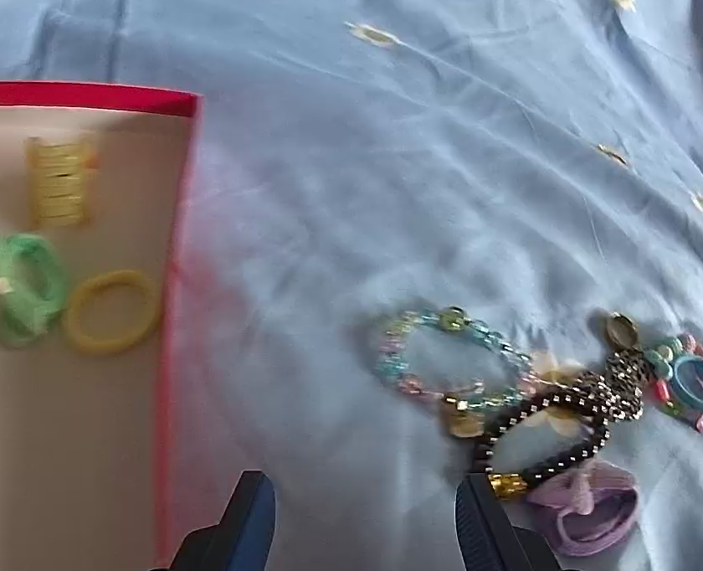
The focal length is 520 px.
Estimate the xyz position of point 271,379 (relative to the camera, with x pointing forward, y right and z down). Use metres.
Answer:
(0.185, -0.029, 0.034)

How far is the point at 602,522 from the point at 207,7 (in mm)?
414

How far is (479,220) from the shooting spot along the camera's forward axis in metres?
0.278

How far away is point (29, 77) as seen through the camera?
0.937ft

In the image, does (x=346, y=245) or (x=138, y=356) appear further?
(x=346, y=245)

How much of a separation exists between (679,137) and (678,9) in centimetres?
20.5

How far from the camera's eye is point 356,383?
7.61 inches

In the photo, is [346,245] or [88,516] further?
[346,245]

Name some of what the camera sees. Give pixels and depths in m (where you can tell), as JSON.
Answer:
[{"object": "red-rimmed box", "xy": [28, 94], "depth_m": 0.219}, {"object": "black studded chain", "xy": [565, 415]}, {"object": "pastel bead bracelet", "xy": [447, 357]}, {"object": "green hair tie", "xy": [25, 286]}, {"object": "purple hair tie", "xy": [589, 508]}, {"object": "yellow ring", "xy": [111, 311]}]

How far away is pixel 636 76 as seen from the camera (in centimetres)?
49.7

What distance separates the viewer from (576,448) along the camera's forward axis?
0.198 meters

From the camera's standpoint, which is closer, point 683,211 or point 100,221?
point 100,221

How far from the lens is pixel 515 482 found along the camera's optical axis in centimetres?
17.6

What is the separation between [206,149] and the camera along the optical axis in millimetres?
264

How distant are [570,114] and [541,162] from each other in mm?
133

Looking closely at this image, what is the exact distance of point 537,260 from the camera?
272 millimetres

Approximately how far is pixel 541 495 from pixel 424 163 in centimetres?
19.4

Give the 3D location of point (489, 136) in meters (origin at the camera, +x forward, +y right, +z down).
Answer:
(0.320, 0.088, -0.099)
